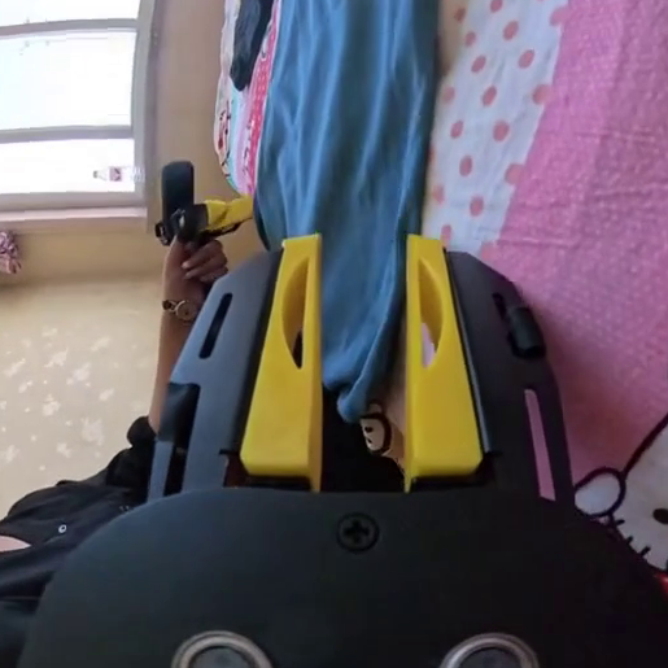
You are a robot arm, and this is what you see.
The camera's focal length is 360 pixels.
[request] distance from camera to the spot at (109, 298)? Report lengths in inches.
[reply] 57.9 in, roughly.
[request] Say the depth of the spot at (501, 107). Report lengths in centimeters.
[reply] Its depth is about 10.9 cm.
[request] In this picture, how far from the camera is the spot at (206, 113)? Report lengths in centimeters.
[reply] The depth is 132.0 cm.
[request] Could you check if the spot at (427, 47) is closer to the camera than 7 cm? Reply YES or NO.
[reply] NO
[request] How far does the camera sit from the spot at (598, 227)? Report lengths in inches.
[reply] Maybe 3.3 in.
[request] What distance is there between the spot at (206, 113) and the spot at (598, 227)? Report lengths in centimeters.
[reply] Best guess: 165.8 cm.
